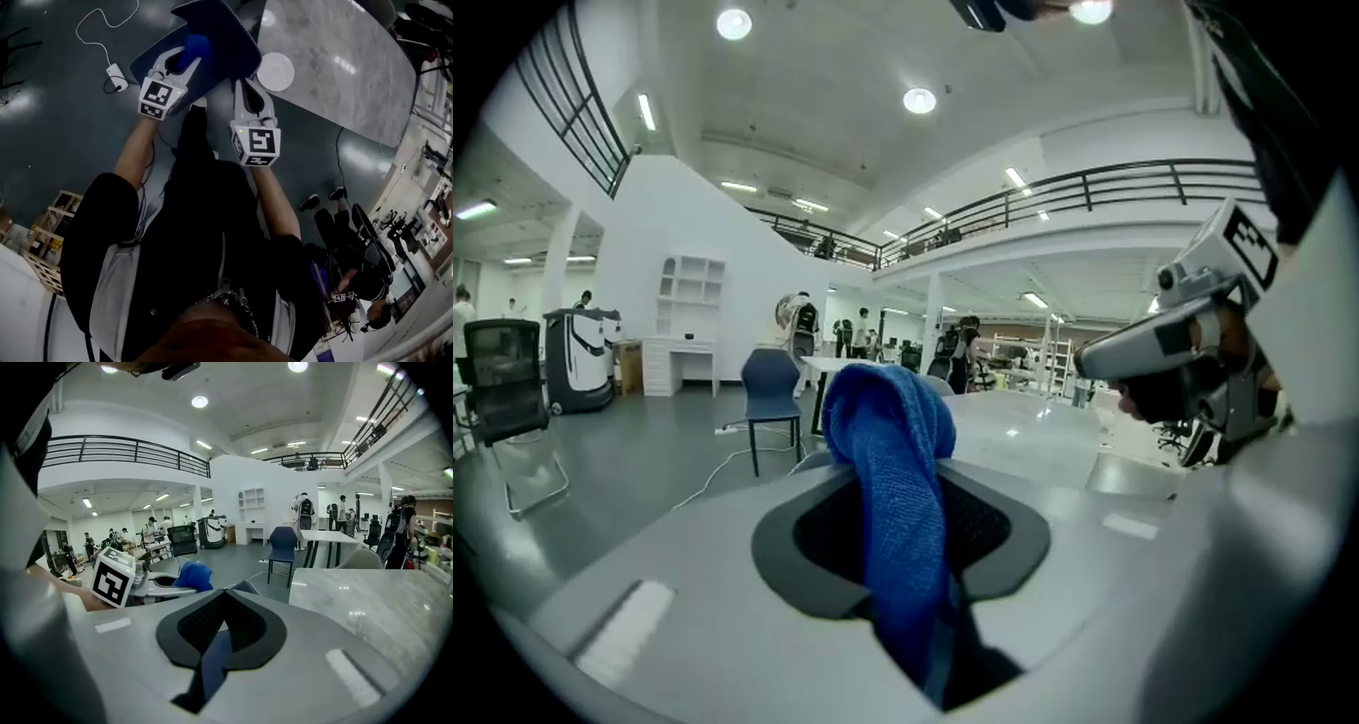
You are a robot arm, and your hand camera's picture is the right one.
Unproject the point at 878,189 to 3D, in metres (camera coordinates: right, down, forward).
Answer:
(-0.723, -4.967, 5.196)

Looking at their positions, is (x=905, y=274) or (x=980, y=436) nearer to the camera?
(x=980, y=436)

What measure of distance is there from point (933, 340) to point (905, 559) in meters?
3.808

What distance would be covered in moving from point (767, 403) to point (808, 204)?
7.222 metres

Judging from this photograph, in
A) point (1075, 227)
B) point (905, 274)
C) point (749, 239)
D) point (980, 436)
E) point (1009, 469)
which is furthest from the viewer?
point (905, 274)

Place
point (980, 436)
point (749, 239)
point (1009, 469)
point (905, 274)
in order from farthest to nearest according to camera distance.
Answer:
point (905, 274), point (749, 239), point (980, 436), point (1009, 469)

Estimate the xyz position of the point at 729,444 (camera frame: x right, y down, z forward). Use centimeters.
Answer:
(-135.7, 65.6, 133.8)

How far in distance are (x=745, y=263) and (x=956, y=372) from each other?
317.8 cm

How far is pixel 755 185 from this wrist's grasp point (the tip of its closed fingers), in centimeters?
808.8

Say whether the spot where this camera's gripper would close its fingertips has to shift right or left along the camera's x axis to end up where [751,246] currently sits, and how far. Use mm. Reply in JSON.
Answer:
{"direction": "left", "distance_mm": 2203}

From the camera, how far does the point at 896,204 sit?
15.912 feet

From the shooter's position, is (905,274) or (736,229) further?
(905,274)

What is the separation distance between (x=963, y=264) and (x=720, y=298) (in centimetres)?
358.4

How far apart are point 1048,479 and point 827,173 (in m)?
7.398

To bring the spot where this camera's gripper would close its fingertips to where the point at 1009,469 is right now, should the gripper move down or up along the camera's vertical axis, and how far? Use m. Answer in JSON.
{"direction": "down", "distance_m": 0.178}

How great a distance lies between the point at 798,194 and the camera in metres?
5.374

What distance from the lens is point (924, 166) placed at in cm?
382.8

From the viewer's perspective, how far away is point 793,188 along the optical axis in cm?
509.5

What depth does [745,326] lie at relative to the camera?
2605mm

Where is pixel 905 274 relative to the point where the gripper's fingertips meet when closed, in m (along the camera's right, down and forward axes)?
(0.031, -1.866, 4.185)

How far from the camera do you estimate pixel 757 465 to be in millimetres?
1119

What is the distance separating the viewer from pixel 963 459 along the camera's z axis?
436 mm

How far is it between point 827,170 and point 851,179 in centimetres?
73.4

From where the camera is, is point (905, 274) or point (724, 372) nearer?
point (724, 372)

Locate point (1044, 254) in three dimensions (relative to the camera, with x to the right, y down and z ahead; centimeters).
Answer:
(174.2, -133.6, 220.7)

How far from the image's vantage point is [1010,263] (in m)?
2.704

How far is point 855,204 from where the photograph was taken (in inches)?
239.77
